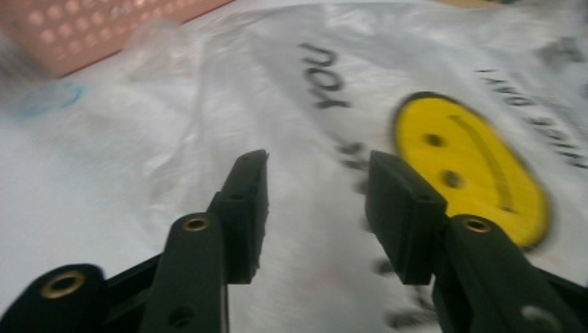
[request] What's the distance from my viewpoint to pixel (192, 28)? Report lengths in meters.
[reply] The range from the camera to pixel (192, 28) is 0.341 m.
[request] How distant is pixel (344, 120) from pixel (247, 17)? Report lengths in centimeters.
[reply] Going straight from pixel (247, 17) to pixel (344, 120) covers 20.9 cm.
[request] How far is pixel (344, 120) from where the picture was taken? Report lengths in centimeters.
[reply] Pixel (344, 120) sits 23.3 cm from the camera.
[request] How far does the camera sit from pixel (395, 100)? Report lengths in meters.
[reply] The camera is separated from pixel (395, 100) by 0.243 m.
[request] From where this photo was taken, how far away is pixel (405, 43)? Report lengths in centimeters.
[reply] From the viewpoint of this photo, pixel (405, 43) is 29.5 cm away.
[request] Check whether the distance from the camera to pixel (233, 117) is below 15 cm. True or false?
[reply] false
